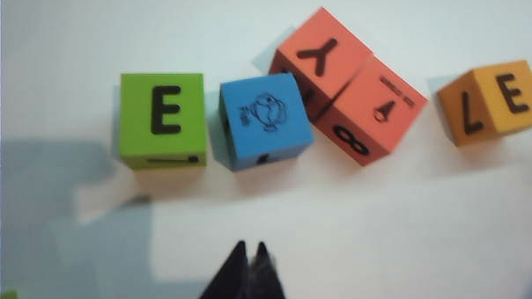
To help a person at the camera spot the red-orange block at (371, 116), should I tell them it's left or right of the yellow-orange block at (496, 100)?
Options: right | left
left
If a scanner moves across this frame left to right, which of the green block at (163, 114) or the yellow-orange block at (496, 100) gets scanned earlier?
Options: the green block | the yellow-orange block
the green block
If the gripper pushed the green block at (163, 114) sideways away from itself, which way would the green block at (163, 114) slide, left or right, from the camera's view?
Options: left | right
left
Sweeping across the picture rightward, which of the red-orange block at (371, 116) or the blue block at (267, 127) gets touched first?
Options: the blue block | the red-orange block
the blue block
